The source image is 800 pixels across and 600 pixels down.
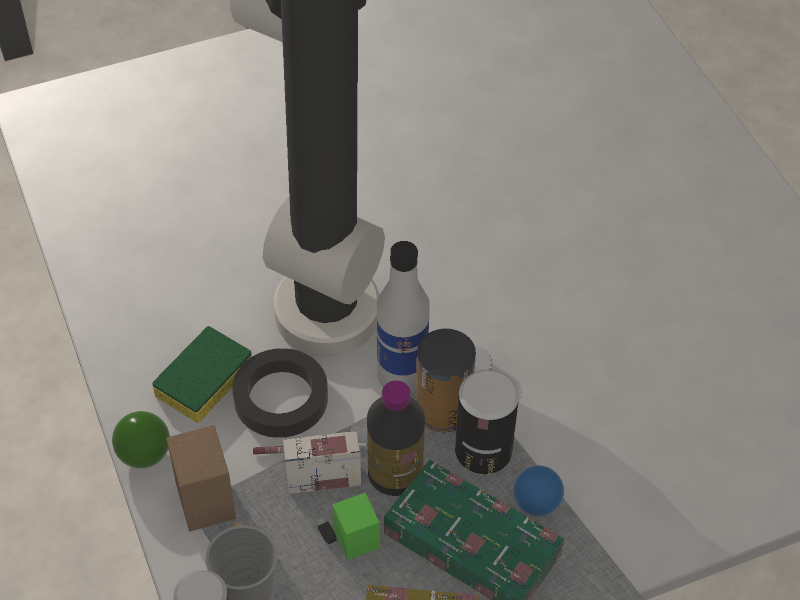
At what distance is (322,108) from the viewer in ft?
5.05

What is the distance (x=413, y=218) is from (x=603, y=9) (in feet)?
1.65

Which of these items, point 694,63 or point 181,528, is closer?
point 181,528

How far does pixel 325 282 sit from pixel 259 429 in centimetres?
19.0

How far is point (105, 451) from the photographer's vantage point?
8.451ft

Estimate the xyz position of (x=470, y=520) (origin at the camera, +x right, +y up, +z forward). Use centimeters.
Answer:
(7.7, -24.1, 163.9)

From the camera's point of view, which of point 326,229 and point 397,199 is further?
point 397,199

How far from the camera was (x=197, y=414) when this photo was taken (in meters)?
1.75

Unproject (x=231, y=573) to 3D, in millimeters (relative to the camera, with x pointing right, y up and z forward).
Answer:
(-180, -293, 1604)

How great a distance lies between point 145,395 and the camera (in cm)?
178.8

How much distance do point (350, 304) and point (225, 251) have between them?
0.21 meters

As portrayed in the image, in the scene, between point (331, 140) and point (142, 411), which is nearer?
point (331, 140)

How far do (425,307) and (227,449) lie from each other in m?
0.29

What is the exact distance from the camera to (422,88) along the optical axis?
2.12 metres

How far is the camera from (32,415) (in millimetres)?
2620

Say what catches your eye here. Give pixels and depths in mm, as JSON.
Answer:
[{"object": "plug", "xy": [326, 531], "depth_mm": 1665}, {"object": "box", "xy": [201, 477], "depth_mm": 1601}]

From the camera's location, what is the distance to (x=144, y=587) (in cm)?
241.7

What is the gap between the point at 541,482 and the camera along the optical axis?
1.65m
